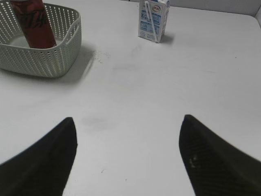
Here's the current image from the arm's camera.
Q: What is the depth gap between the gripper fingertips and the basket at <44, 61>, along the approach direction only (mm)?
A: To be level with the basket at <44, 61>, the gripper must still advance 277 millimeters.
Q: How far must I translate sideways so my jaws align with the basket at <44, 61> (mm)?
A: The side offset from the fingertips to the basket at <44, 61> works out to 157 millimeters left.
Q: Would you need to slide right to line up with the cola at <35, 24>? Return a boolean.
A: false
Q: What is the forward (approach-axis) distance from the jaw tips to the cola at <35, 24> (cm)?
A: Along the gripper's pointing direction, the cola at <35, 24> lies ahead of the fingertips by 30.4 centimeters.
